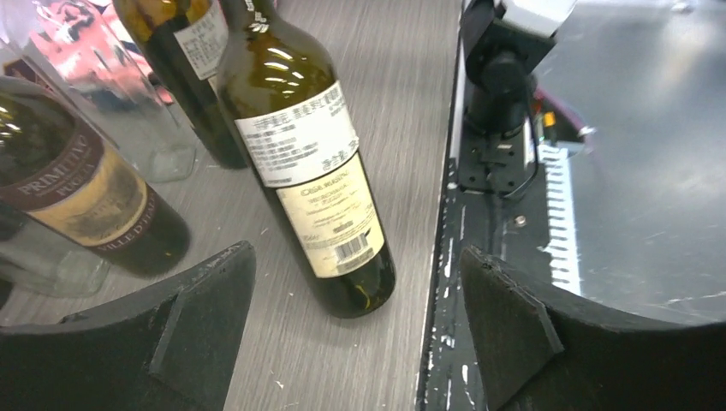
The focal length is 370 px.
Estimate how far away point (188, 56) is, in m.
0.300
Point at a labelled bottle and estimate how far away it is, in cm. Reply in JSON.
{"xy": [175, 27], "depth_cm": 28.0}
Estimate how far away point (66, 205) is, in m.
0.252
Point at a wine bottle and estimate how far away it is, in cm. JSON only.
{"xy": [68, 183], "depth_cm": 24.5}
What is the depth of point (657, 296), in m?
0.324
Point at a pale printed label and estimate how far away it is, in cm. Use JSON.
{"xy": [329, 207], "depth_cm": 23.5}
